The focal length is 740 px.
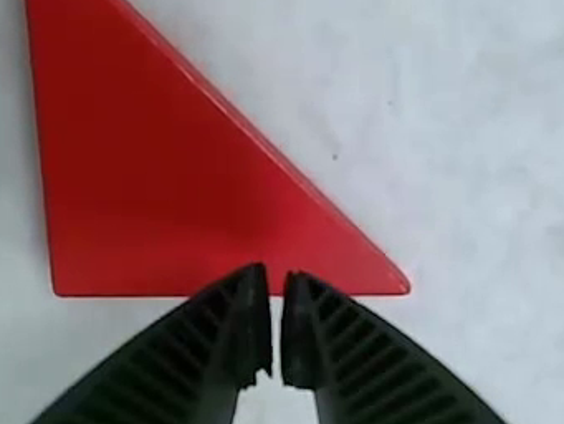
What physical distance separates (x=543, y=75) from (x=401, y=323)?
5.5 centimetres

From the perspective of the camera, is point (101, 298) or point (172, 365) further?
point (101, 298)

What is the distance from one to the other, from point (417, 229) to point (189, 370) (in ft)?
0.188

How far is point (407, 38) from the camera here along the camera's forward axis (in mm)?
135

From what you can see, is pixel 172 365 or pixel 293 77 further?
pixel 293 77

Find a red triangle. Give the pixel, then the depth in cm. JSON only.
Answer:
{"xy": [149, 158], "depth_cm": 13.9}

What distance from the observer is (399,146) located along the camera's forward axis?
140mm

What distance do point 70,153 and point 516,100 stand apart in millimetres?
83

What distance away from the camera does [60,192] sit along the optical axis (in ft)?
0.465

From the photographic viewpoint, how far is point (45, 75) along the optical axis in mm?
135

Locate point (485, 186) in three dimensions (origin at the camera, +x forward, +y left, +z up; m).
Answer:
(0.141, -0.039, 0.005)

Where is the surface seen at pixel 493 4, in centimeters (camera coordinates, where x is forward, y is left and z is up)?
(13.2, -3.8, 3.7)

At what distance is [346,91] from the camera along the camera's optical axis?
13.8 cm

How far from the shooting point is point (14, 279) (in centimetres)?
15.3

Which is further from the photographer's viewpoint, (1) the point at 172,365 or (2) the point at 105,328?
(2) the point at 105,328

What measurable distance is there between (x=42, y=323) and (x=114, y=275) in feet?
0.068

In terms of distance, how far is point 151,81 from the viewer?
0.135m

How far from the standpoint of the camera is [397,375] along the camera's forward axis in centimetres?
10.2
